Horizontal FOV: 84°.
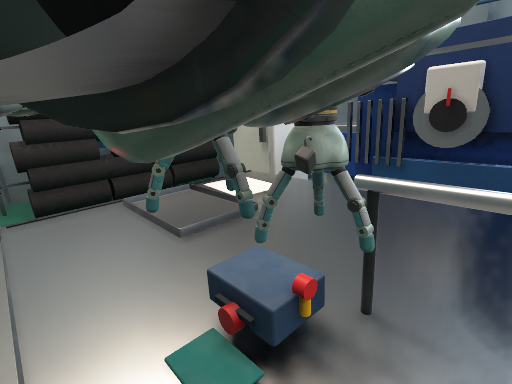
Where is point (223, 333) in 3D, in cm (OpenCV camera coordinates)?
(-6.0, 26.2, 52.8)

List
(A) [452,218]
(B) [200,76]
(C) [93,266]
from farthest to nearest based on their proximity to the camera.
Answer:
1. (A) [452,218]
2. (C) [93,266]
3. (B) [200,76]

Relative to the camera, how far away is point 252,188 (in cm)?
150.5

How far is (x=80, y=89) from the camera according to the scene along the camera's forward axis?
0.024 m

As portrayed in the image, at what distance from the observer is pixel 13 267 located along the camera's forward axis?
81.8 centimetres

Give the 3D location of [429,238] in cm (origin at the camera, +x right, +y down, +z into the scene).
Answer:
(51.8, 13.9, 85.3)

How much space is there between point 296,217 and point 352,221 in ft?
0.658

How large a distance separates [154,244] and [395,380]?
0.734m

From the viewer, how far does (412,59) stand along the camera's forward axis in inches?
3.24

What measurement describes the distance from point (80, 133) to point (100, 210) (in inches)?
127.65

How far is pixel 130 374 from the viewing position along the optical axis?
45.4 centimetres

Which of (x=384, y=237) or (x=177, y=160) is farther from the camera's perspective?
(x=177, y=160)

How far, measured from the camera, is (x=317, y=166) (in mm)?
355

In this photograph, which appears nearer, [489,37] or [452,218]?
[452,218]

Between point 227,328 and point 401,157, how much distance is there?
136.9 cm

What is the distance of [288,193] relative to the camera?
1396 millimetres

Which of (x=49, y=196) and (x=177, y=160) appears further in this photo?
(x=177, y=160)

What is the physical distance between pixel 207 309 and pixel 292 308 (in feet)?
0.717

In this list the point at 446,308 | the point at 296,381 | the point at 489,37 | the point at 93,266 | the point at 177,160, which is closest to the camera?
the point at 296,381

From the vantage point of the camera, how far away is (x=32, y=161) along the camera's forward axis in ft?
11.829

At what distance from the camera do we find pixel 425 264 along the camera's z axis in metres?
0.717

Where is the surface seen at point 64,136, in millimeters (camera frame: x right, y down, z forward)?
(-2547, -738, 3796)

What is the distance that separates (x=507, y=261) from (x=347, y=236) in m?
0.388
